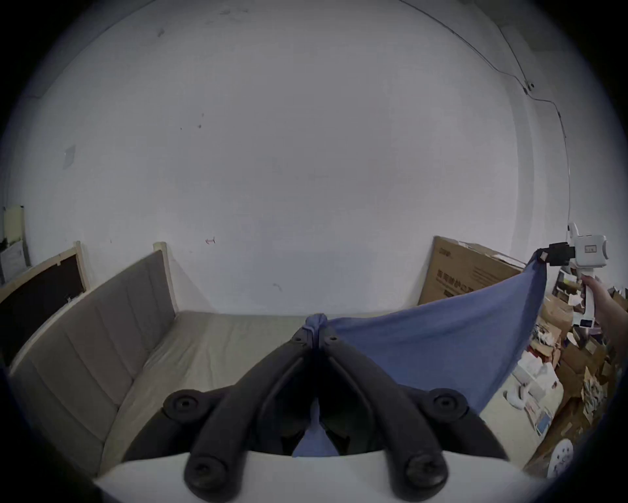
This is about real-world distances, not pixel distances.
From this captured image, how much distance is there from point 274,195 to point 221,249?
35.3 cm

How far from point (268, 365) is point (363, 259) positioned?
92.5 centimetres

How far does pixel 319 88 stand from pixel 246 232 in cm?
77.6

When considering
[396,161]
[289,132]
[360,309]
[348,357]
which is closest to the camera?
[348,357]

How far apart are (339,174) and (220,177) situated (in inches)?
21.17

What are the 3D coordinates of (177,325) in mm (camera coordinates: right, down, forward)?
(-672, 361, 711)

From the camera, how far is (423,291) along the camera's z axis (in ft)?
3.576

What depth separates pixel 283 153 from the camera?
733 millimetres

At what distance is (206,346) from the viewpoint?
2.097 feet

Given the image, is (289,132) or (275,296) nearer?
(289,132)

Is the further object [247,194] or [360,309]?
[360,309]

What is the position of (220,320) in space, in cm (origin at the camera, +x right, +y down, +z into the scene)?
(-47.2, 34.3, 82.8)

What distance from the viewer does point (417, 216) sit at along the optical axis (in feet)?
3.096

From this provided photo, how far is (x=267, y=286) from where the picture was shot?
0.897m

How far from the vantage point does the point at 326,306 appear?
3.244 ft

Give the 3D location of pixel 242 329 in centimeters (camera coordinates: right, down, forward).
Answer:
(-34.1, 36.5, 79.1)

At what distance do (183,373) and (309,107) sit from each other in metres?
1.213

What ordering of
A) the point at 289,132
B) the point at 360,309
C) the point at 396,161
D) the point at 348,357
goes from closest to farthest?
the point at 348,357
the point at 289,132
the point at 396,161
the point at 360,309

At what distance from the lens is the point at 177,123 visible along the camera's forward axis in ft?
1.894

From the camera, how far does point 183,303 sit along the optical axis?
2.738 feet

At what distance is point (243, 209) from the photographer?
0.773m

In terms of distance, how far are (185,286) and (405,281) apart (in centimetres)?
125.6
